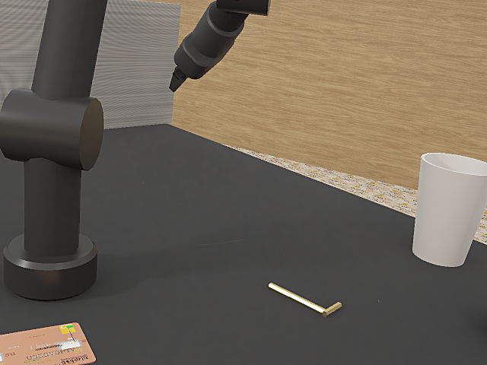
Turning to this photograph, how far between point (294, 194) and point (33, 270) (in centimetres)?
43.1

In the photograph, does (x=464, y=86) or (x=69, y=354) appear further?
(x=464, y=86)

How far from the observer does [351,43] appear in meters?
3.882

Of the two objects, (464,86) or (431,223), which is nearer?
(431,223)

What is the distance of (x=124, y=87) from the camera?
106.2cm

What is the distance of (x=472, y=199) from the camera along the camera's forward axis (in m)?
0.628

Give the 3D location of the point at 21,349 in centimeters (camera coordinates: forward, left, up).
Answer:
(43.2, 16.0, -12.1)

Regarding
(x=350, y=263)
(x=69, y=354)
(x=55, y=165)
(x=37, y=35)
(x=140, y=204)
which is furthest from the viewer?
(x=37, y=35)

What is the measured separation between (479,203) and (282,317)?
0.864 feet

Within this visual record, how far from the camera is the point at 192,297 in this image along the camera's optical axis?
1.745ft

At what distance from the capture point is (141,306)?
507mm

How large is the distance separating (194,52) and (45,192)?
1.456 feet

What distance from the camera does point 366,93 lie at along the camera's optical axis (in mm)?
3918

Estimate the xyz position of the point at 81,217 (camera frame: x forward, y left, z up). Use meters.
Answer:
(0.674, 0.183, -0.039)

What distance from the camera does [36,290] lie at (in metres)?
0.490

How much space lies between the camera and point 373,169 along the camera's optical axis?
401.9 cm

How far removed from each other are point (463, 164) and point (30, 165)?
0.474m
